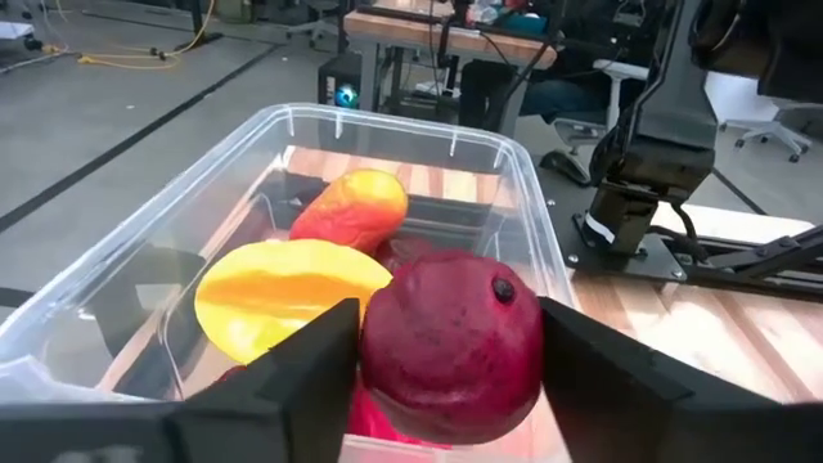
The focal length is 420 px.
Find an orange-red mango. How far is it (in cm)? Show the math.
Location: (351, 210)
Opposite edges: (314, 200), (405, 217)
Apparent span = √((405 − 314)² + (217 − 200)²) = 93 px
Physical span ≈ 6.2 cm
Distance from the camera = focal length × physical span ÷ apparent span = 420 × 6.2 ÷ 93 = 28.0 cm
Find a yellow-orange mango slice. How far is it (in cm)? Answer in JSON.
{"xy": [282, 296], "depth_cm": 19.6}
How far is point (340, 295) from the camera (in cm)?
19.5
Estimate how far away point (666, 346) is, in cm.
35.7
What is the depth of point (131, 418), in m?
0.035
